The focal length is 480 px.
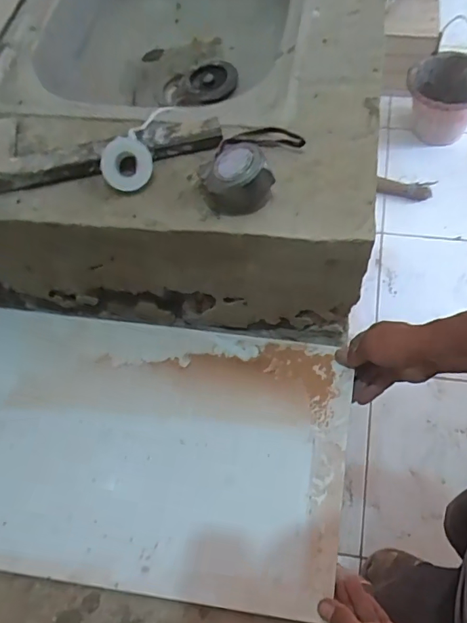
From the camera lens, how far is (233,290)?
0.56 m

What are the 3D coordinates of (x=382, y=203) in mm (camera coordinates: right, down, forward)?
(513, -363, 1646)

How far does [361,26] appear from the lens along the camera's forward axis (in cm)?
64.3

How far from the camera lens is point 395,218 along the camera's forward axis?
1.61m

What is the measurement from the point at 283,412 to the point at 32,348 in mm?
342

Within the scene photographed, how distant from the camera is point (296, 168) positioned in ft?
1.72

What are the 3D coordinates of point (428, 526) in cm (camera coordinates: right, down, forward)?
(48.9, 54.0, 109.8)

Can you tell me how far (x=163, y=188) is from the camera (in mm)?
533

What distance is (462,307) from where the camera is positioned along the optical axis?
144.7 cm

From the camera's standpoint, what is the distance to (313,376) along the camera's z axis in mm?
571

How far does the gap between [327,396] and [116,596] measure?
1.048 ft

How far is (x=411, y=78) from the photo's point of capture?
1.74 meters

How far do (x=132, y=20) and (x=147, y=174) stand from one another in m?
0.51

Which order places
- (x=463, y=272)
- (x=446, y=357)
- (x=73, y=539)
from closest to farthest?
(x=446, y=357)
(x=73, y=539)
(x=463, y=272)

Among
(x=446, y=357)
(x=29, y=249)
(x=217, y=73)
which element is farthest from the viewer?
(x=217, y=73)

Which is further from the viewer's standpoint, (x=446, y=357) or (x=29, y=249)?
(x=29, y=249)

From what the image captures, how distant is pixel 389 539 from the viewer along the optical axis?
1.10 meters

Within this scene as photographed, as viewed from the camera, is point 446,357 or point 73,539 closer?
point 446,357

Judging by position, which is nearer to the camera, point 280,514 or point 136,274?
point 280,514

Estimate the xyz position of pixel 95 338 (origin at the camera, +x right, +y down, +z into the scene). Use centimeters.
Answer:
(-17.5, 3.8, 63.3)

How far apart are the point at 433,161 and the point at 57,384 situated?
5.160ft

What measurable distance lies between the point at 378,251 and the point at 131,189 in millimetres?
1181

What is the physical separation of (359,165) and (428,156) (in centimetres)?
139.8
